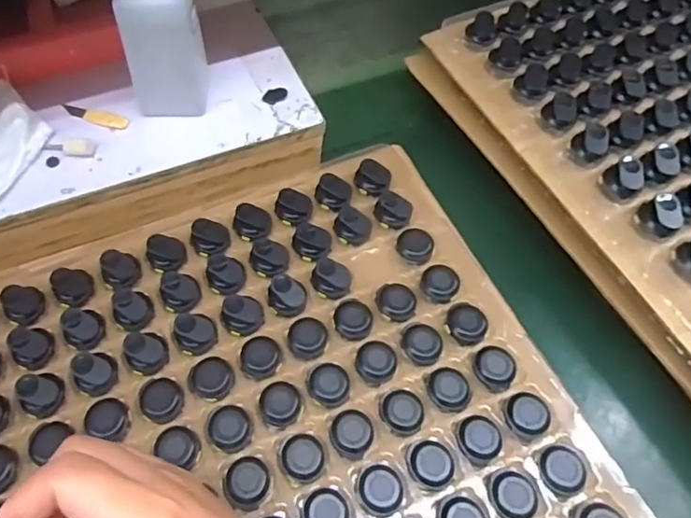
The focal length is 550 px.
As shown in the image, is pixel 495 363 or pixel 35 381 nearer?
pixel 35 381

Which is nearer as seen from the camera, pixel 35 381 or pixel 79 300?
pixel 35 381

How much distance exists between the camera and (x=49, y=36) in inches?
16.27

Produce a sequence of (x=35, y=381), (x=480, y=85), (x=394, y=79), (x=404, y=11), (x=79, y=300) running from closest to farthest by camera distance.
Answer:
(x=35, y=381), (x=79, y=300), (x=480, y=85), (x=394, y=79), (x=404, y=11)

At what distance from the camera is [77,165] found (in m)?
0.40

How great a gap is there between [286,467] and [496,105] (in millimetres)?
340

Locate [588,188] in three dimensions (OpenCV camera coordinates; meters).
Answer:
(0.183, -0.056, 0.446)

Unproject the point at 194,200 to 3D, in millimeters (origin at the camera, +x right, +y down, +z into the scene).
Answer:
(-125, -49, 440)

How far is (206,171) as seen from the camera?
42.4 centimetres

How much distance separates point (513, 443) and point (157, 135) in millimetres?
339

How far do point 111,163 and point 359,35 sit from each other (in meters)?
0.34

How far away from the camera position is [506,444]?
15.23 inches

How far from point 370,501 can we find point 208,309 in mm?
174

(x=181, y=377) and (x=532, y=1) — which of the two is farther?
(x=532, y=1)

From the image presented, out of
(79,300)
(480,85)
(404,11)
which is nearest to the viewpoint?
(79,300)

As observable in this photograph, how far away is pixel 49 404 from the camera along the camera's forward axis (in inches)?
14.25

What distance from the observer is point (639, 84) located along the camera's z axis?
49.1 cm

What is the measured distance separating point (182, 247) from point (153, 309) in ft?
0.18

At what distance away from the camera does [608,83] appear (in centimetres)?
49.6

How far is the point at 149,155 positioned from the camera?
40.9 cm

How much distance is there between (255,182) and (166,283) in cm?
11.8

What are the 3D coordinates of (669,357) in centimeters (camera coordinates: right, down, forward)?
(22.3, 6.7, 41.9)

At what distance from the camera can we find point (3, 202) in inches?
14.82
